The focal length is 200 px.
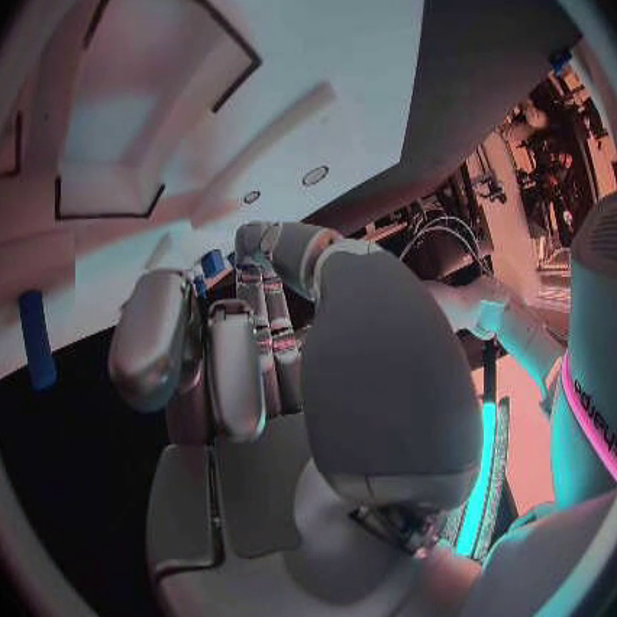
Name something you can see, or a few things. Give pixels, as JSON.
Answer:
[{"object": "blue peg", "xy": [32, 339]}, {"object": "board", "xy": [304, 39]}]

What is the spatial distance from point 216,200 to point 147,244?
0.059 meters

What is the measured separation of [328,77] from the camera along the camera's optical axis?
0.208 feet

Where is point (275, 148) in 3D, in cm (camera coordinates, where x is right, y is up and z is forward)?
(-1.8, 7.0, 9.2)

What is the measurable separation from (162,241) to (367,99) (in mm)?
157

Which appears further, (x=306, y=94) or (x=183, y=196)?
(x=183, y=196)

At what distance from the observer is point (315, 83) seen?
2.53 inches

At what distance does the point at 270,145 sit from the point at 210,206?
5.4 centimetres

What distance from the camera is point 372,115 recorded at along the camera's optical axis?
0.326 feet

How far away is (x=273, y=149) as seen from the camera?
91 millimetres

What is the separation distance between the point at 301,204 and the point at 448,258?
4.795ft

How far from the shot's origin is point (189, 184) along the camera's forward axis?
87 mm

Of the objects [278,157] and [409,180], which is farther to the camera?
[409,180]

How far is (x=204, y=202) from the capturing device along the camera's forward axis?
107 mm

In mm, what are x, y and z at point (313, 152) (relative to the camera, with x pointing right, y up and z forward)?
(3, 83, 114)

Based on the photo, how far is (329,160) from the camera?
0.133 meters

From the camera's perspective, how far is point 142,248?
4.28 inches

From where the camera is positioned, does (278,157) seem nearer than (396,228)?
Yes
